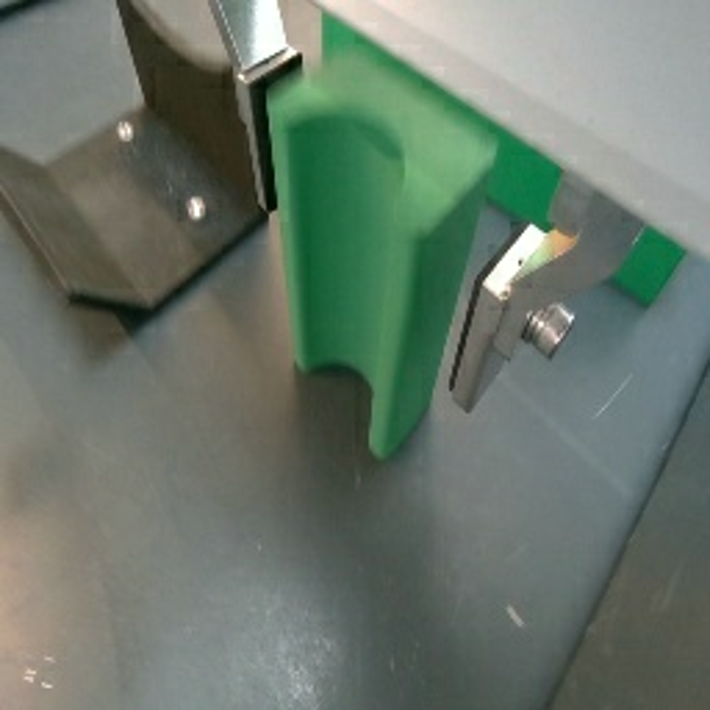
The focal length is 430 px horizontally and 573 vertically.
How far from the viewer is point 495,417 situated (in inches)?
7.71

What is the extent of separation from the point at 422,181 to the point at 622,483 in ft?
0.468

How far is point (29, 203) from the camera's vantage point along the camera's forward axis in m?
0.208

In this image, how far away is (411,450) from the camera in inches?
7.40

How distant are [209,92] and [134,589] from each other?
17.6 centimetres

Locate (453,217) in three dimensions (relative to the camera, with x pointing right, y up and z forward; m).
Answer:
(0.028, 0.027, 0.112)

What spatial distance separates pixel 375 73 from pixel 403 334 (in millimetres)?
61

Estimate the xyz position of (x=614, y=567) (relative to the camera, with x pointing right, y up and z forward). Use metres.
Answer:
(0.105, -0.062, 0.168)

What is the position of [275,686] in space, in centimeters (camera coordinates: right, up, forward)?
(-2.5, -8.6, 14.9)

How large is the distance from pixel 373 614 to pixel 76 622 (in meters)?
0.108

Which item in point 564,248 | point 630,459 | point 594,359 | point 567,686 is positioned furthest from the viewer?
point 594,359

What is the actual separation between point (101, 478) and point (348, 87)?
152 millimetres

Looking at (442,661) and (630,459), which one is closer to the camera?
(442,661)

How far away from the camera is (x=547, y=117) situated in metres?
0.069

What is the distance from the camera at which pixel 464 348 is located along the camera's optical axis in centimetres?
12.8

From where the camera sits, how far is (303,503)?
17.7 centimetres

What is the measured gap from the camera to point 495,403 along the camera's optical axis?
19.9cm

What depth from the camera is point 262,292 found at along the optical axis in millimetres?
225

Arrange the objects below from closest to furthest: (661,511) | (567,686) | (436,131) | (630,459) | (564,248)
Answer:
(564,248)
(436,131)
(567,686)
(661,511)
(630,459)

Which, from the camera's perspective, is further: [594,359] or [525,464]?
[594,359]

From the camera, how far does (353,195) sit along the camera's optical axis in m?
0.142

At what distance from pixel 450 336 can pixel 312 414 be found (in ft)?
0.245

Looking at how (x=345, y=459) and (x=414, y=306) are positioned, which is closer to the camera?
(x=414, y=306)
